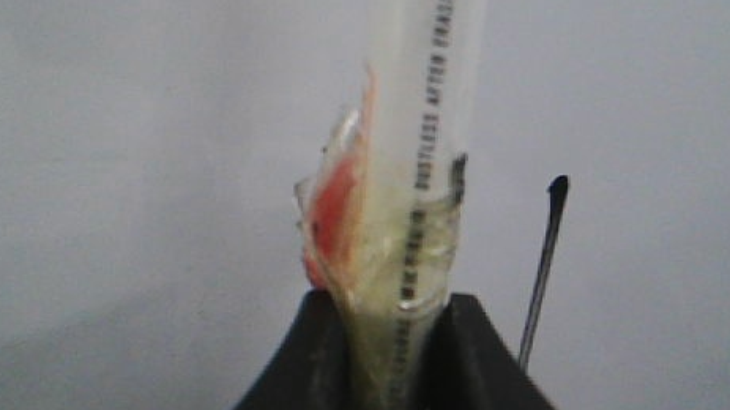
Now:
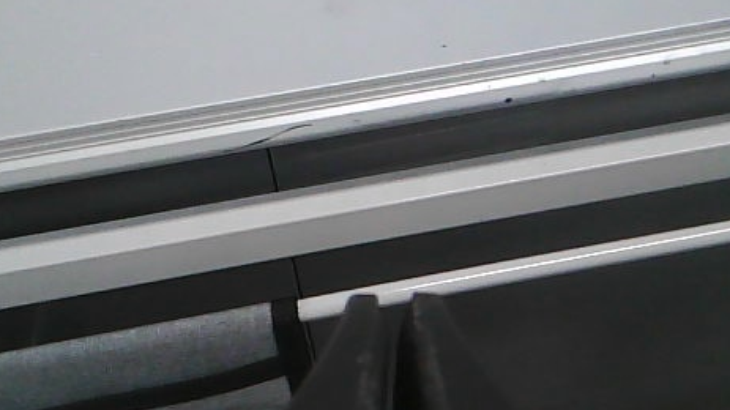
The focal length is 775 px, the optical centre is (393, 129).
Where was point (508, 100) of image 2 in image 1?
out of view
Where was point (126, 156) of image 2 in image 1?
out of view
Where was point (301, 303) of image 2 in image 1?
out of view
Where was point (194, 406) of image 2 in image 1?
out of view
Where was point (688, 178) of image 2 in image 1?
out of view
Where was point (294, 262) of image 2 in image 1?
out of view
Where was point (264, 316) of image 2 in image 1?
out of view
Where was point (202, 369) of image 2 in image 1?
out of view
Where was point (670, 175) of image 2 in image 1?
out of view
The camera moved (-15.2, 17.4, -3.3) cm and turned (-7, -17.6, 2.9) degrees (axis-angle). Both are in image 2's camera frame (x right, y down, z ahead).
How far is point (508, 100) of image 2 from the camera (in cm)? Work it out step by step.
In image 1: out of view, so can't triangulate
Depth ≈ 28.5 cm
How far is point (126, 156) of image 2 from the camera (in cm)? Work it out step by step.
In image 1: out of view, so can't triangulate
Depth ≈ 27.5 cm
